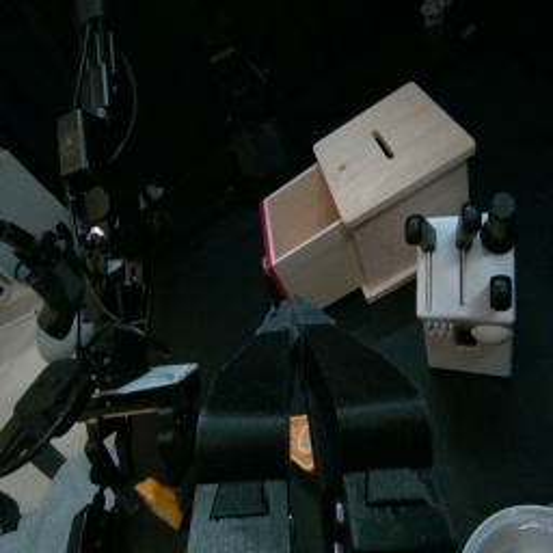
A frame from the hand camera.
Between pixel (523, 394) and pixel (420, 532), the lens is nearest to pixel (420, 532).
Pixel (536, 392) has a depth from the camera of 31.8 cm.
In camera coordinates, pixel (262, 433) has a depth of 7.2 cm.
By my estimate, pixel (441, 52) is 62.8 cm from the camera.
